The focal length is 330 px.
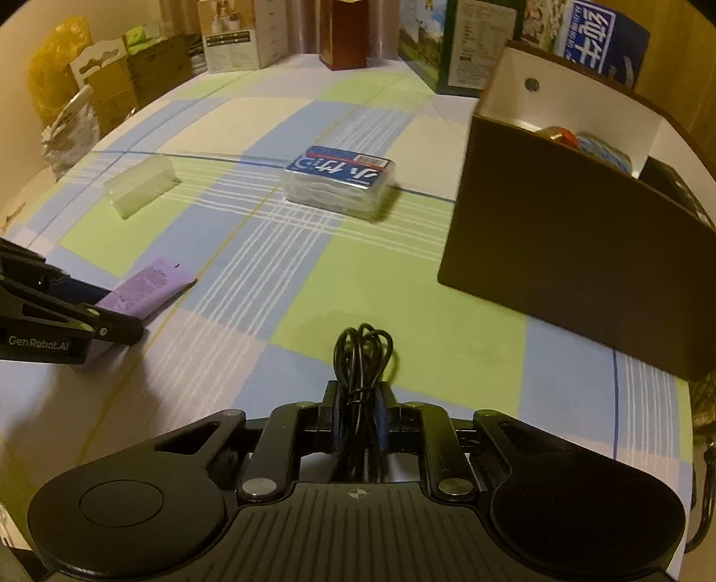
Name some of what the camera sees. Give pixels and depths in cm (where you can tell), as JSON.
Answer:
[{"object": "coiled black cable", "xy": [364, 354]}, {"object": "tipped frosted cup", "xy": [141, 188], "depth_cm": 27.6}, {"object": "clear floss-pick case", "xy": [340, 181]}, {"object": "open brown box", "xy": [568, 242], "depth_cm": 14.4}]

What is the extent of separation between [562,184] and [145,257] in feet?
0.935

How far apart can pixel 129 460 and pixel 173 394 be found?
0.412 ft

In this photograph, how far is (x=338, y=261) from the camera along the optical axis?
226 mm

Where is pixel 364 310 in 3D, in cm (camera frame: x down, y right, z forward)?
(0.0, 0.5, 20.2)

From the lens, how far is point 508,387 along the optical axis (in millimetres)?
172

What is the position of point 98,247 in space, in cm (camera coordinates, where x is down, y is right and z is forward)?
(-5.8, -24.0, 24.0)

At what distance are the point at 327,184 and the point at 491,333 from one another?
158 mm

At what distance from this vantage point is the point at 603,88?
26.6 cm

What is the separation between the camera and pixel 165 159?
0.283 metres

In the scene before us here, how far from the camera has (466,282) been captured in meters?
0.202

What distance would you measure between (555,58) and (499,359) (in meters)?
0.389

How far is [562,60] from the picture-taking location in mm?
268

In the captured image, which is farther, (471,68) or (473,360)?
(471,68)

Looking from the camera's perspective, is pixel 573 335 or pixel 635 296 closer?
pixel 635 296

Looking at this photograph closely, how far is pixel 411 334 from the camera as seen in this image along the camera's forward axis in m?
0.193

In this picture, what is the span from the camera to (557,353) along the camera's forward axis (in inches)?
7.20

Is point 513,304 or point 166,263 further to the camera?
point 166,263
